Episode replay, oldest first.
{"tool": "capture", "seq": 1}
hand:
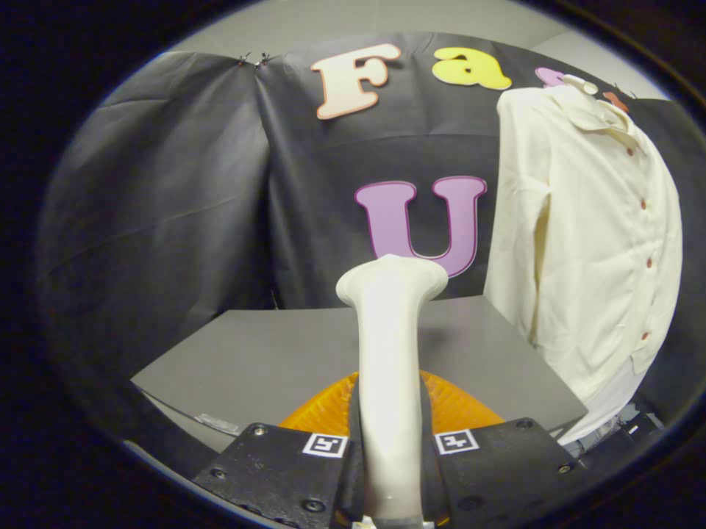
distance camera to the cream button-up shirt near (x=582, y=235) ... 17.1cm
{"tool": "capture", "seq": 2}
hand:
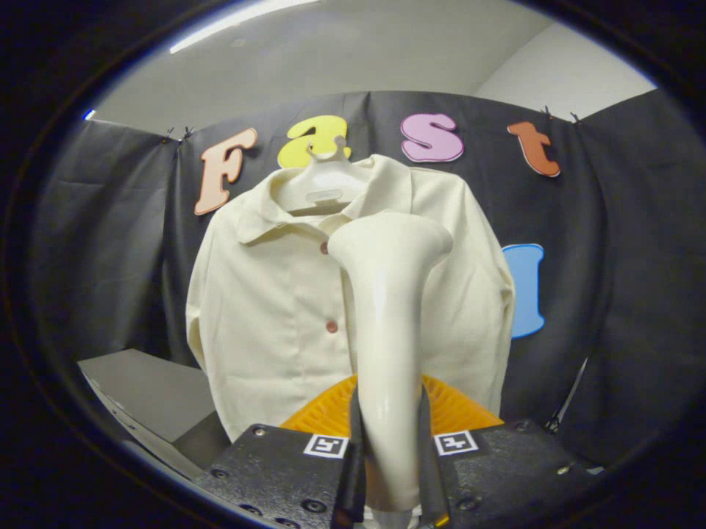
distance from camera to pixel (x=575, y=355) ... 43.1cm
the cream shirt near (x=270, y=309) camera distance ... 26.6cm
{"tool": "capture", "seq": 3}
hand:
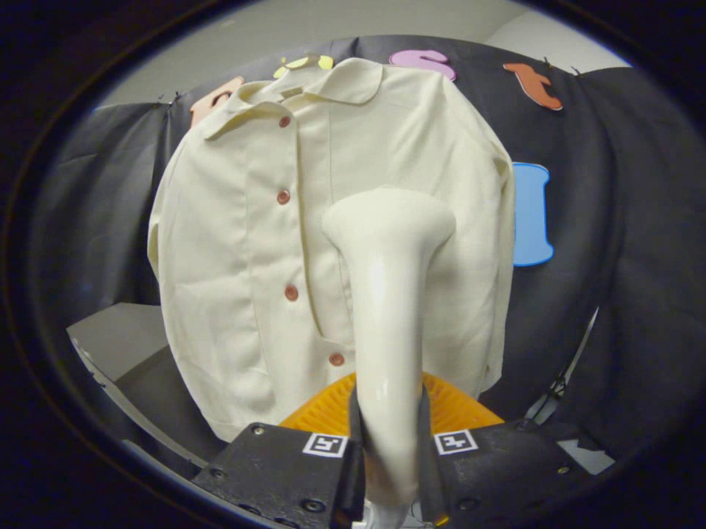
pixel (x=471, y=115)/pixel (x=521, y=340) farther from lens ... pixel (x=521, y=340)
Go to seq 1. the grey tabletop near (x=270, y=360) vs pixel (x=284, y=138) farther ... pixel (x=284, y=138)
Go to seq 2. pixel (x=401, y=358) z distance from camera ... 10.7cm
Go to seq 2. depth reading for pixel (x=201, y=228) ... 69.1cm
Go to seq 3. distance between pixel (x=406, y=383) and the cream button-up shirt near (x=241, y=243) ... 19.6cm
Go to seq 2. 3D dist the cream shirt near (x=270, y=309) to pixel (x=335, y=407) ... 19.2cm
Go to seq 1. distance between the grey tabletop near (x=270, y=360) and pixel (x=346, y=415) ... 19.3cm
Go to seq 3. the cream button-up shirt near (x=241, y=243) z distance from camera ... 21.5cm
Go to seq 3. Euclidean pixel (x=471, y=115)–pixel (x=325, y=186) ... 17.8cm
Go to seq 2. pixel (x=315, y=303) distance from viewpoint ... 25.8cm
